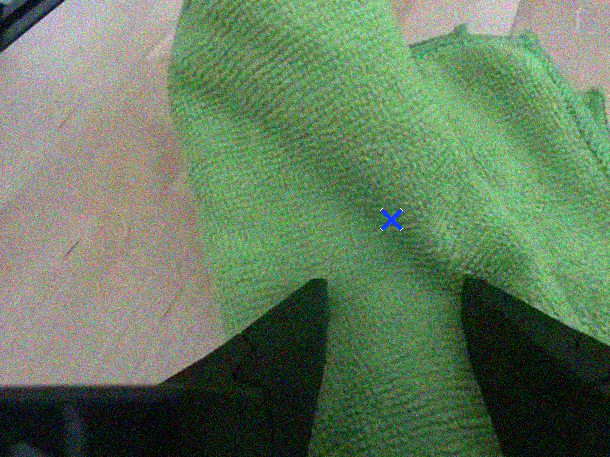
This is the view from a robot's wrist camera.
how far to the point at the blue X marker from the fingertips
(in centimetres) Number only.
2.0
